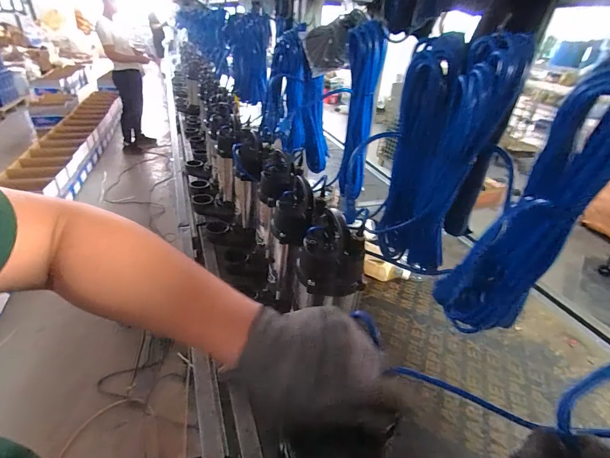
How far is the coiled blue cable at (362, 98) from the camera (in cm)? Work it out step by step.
Endpoints: (369, 20), (356, 198)
Actual span ~ 39.1 cm
Apparent span = sqrt((369 - 356)**2 + (198 - 20)**2) = 178 px
Focal length ~ 320 px
Distance = focal length * actual span / apparent span = 320 * 39.1 / 178 = 70.3 cm
